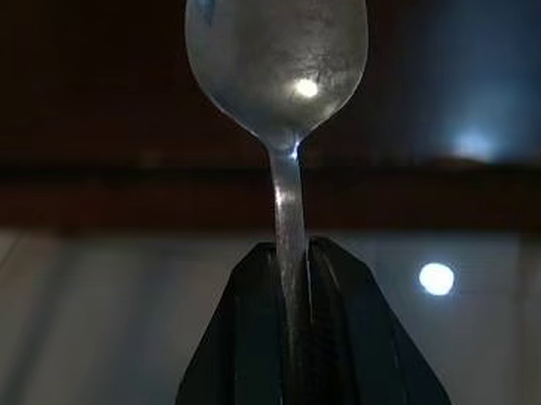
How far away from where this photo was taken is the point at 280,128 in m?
0.12

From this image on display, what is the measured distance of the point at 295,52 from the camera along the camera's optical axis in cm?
12.5

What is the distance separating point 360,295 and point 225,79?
0.06 meters

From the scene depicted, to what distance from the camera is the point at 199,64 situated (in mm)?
129

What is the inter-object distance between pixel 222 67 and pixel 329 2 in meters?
0.03

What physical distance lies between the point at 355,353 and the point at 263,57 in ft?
0.23

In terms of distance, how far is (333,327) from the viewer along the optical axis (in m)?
0.08

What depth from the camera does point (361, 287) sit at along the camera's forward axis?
0.09m

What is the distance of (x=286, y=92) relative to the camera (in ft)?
0.41

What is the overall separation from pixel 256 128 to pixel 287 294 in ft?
0.15

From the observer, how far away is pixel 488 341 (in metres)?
0.98

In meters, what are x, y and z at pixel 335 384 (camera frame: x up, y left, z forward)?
(-0.022, -0.008, 0.076)

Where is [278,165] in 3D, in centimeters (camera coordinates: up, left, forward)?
(0.8, -0.1, 12.3)

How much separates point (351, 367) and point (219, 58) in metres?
0.07

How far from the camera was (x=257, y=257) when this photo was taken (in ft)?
0.33

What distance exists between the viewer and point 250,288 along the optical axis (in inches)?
3.62

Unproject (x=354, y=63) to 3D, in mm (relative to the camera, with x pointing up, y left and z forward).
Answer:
(30, -18, 130)
